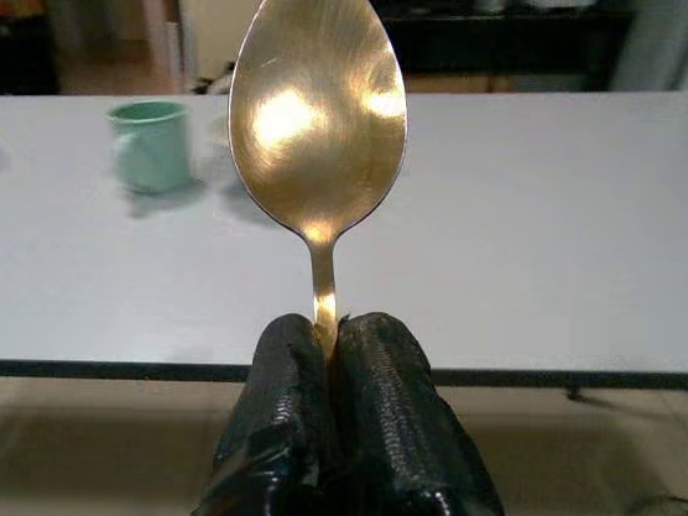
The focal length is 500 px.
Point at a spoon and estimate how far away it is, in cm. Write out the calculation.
Pixel: (318, 109)
Endpoints: (243, 180), (394, 180)
Apparent span = 394 − 243 = 151 px
True span ≈ 3.6 cm
Depth = focal length × true span ÷ apparent span = 500 × 3.6 ÷ 151 = 11.9 cm
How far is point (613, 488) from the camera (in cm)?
94.4
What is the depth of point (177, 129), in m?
0.50
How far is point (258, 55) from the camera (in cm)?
11.8
